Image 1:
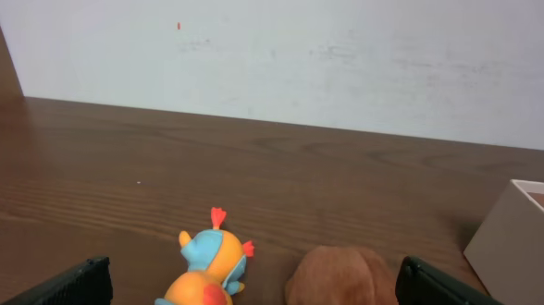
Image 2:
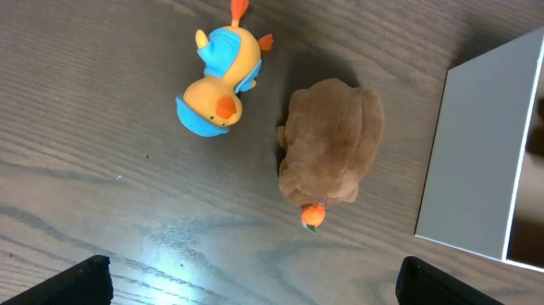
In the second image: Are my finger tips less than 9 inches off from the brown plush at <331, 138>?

yep

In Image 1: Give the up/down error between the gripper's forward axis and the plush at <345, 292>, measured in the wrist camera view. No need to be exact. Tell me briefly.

Go 3 inches down.

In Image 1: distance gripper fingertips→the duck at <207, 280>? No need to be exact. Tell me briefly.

Close to 6 inches.

